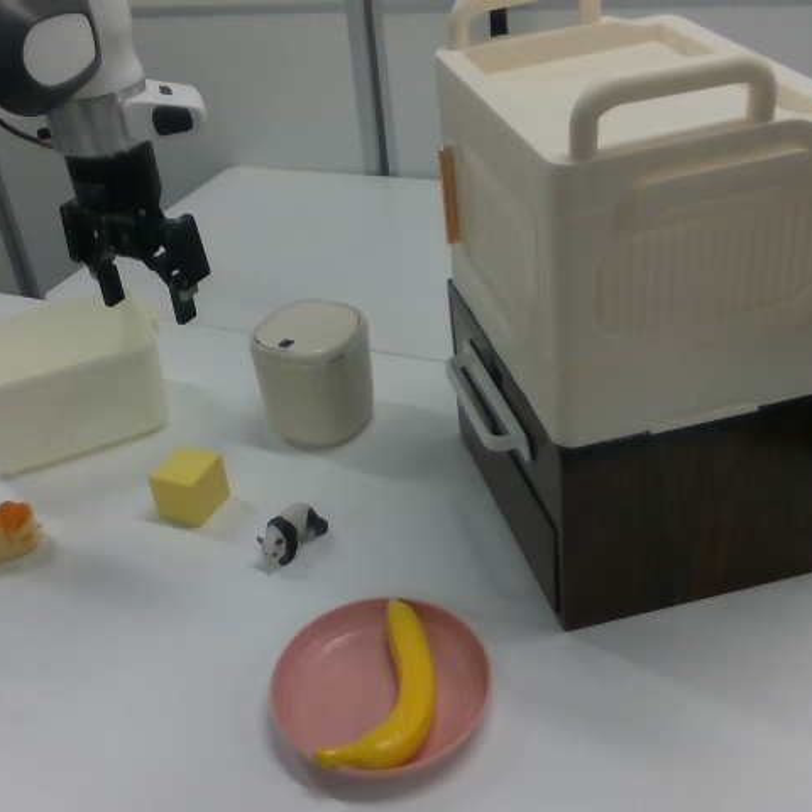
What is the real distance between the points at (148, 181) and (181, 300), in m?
0.110
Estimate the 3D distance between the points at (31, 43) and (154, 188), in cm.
18.9
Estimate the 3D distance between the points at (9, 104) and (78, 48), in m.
0.068
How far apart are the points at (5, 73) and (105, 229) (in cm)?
21.0
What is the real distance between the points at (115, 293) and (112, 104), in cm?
21.6
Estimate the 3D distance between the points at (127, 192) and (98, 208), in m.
0.030
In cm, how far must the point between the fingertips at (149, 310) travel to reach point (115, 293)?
4.4
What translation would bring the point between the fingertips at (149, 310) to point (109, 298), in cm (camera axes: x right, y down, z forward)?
-4.1, -1.2, 1.2
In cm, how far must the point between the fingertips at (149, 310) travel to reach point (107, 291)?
4.7
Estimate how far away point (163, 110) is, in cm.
84.6
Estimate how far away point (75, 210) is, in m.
0.944
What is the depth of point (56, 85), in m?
0.749
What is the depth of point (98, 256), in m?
0.945
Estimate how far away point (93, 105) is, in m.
0.822
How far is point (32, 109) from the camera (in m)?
0.756
